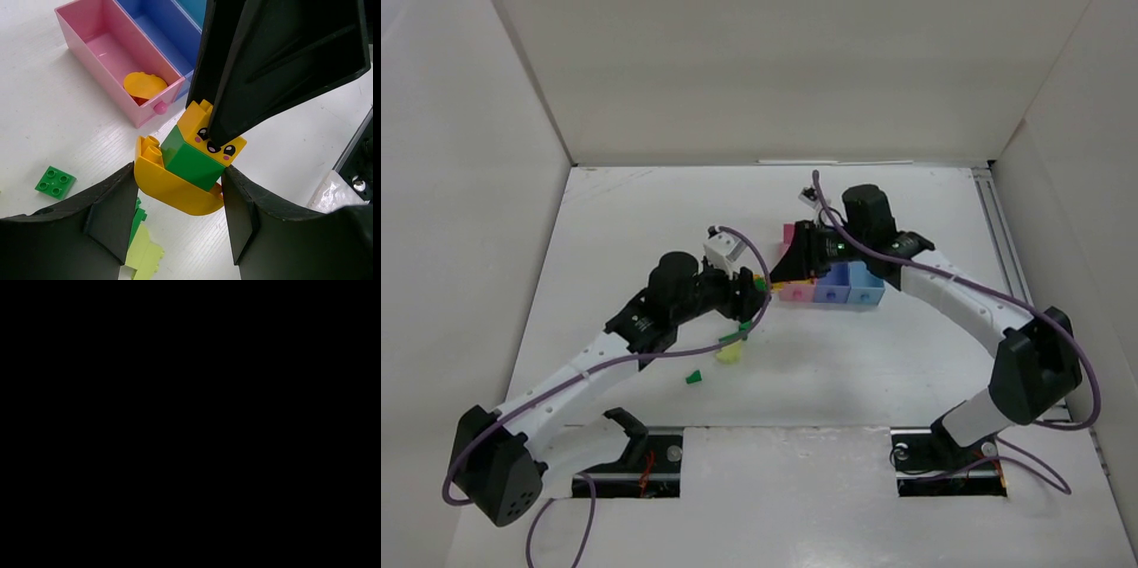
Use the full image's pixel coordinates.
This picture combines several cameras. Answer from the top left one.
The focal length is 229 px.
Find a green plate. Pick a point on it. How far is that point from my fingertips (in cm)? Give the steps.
Where the fingertips would meet: at (179, 168), depth ≈ 14.9 cm
Green plate: at (55, 181), depth ≈ 27.3 cm
Ahead = object depth − fingertip depth = 27.3 − 14.9 = 12.4 cm
Right of the fingertips ≈ -15.4 cm
Down from the fingertips ≈ 3.0 cm
Straight-line distance = √(ahead² + right² + down²) = √(12.4² + (-15.4)² + 3.0²) = 20.0 cm
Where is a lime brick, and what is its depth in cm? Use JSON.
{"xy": [143, 256], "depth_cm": 26.6}
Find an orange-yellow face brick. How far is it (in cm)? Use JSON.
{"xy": [224, 149], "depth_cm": 12.8}
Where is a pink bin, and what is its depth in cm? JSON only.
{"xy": [76, 35], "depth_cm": 27.4}
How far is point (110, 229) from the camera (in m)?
0.10
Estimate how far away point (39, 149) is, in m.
0.29
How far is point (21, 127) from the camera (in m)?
0.30
